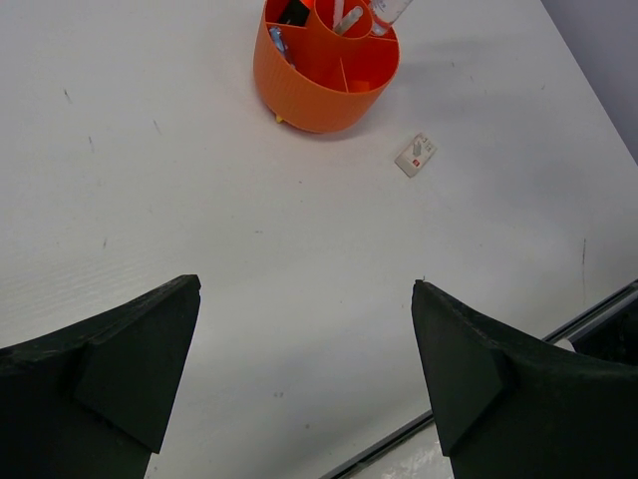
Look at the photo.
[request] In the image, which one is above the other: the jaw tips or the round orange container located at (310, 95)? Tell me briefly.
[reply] In the image, the round orange container located at (310, 95) is above the jaw tips.
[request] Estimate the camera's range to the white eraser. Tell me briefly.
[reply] About 19.1 inches.
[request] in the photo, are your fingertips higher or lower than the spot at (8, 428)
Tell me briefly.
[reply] In the photo, the fingertips appear higher than the spot at (8, 428).
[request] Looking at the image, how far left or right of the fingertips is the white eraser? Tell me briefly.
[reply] About 4.9 inches to the right, I think.
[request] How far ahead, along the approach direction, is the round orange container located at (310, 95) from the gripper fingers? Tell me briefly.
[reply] Approximately 10.7 inches.
